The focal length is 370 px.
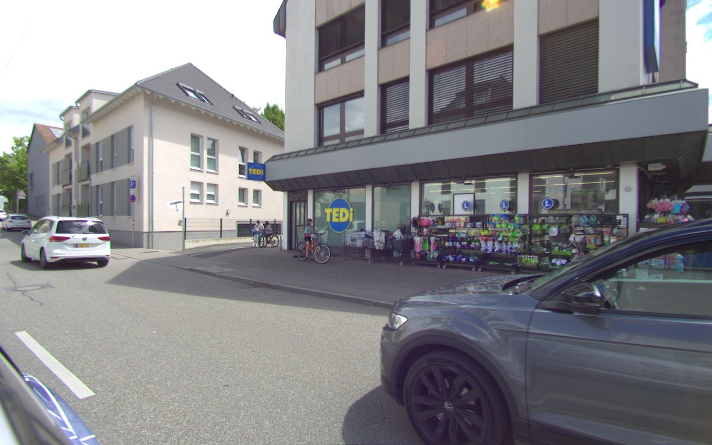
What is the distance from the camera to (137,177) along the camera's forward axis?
2034 centimetres

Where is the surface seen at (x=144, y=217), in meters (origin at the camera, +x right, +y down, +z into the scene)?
(-11.05, -0.21, 19.87)

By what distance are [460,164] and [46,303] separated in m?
9.52

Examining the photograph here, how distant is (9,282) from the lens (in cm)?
916

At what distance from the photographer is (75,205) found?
29973 millimetres

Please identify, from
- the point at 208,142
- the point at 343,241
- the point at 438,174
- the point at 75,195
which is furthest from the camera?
the point at 75,195

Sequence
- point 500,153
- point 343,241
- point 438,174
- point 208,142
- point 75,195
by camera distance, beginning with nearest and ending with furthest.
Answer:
1. point 500,153
2. point 438,174
3. point 343,241
4. point 208,142
5. point 75,195

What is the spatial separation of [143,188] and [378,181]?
14426 mm

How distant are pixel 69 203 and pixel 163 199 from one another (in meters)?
18.8

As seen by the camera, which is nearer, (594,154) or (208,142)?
(594,154)

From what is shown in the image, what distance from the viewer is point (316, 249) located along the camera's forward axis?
12249 mm

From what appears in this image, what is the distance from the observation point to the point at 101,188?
85.5 ft

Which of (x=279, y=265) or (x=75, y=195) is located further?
(x=75, y=195)

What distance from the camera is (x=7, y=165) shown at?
213 ft

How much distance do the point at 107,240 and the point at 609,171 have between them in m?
14.6

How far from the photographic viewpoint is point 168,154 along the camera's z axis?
2121 cm

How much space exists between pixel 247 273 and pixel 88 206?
2223 centimetres

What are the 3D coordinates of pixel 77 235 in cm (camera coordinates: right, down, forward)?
(-810, 40, 1097)

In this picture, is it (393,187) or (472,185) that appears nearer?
(393,187)

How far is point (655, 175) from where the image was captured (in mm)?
10007

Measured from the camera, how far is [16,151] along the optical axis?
6887 cm

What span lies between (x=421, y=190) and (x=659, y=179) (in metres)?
6.25

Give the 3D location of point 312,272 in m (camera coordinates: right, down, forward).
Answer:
(-1.09, 1.44, 10.63)
